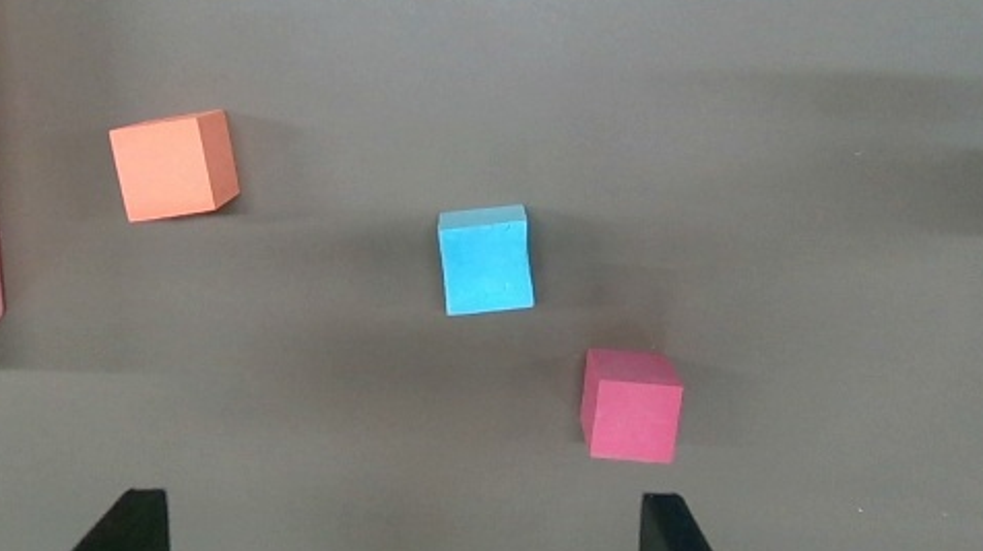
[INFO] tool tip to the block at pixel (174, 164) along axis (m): 0.363
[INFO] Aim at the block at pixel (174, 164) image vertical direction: up
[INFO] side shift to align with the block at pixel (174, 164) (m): left 0.176
